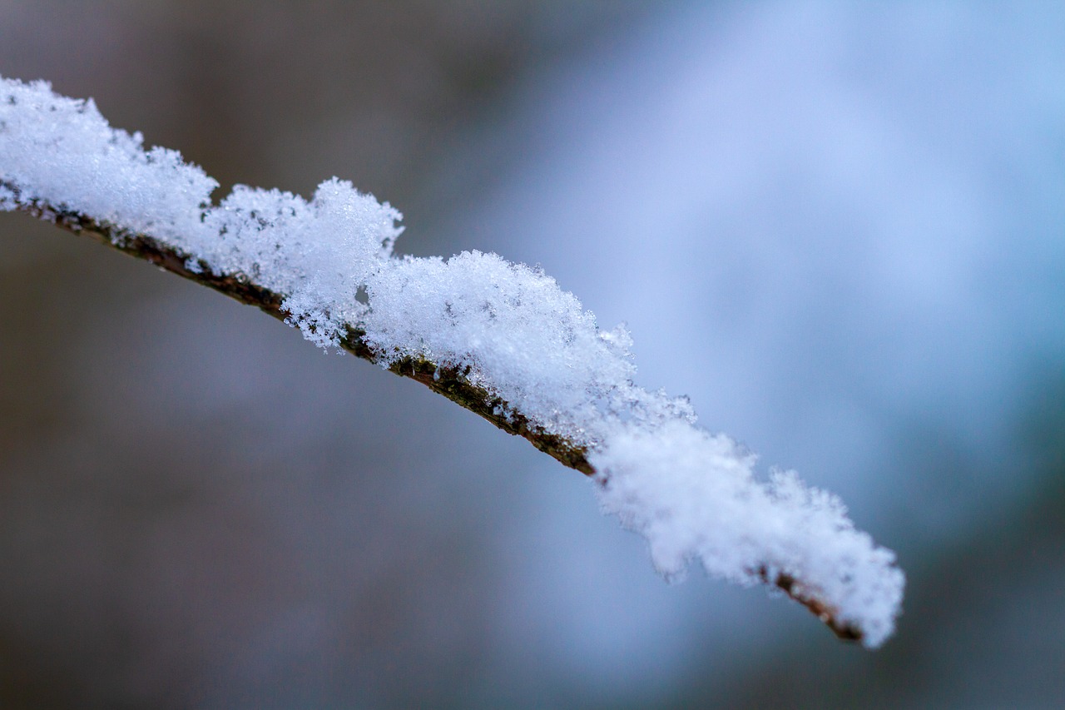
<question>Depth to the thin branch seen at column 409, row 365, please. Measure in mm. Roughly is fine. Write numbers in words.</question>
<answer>eighty-one millimetres</answer>
